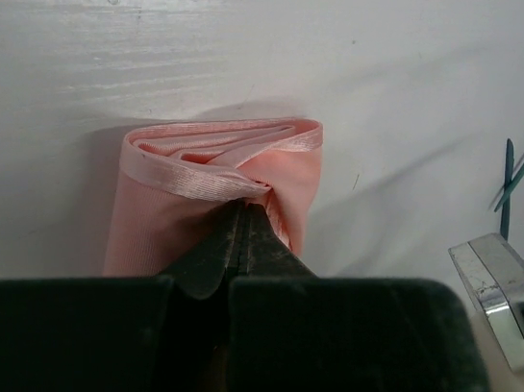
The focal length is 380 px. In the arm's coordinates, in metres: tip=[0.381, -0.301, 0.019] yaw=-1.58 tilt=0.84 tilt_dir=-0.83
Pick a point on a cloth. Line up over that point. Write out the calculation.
Cloth: at (183, 170)
Going straight down, the gripper lands at: (235, 203)
Error right in the image ≈ -0.032 m
Error up in the image ≈ 0.028 m
Image right, in the arm's axes = (cos(yaw), sin(yaw)) = (cos(-1.58), sin(-1.58)) = (-0.009, -1.000)
Image up, in the arm's axes = (-sin(yaw), cos(yaw)) = (1.000, -0.009)
Move = error right × image right + error up × image up = -0.032 × (-0.009, -1.000) + 0.028 × (1.000, -0.009) = (0.028, 0.032) m
New position = tip + move = (0.381, -0.301) + (0.028, 0.032) = (0.409, -0.269) m
Distance to move = √(0.028² + 0.032²) = 0.043 m
Lined up before moving (within 0.02 m)? 0.043 ≥ 0.02, so no
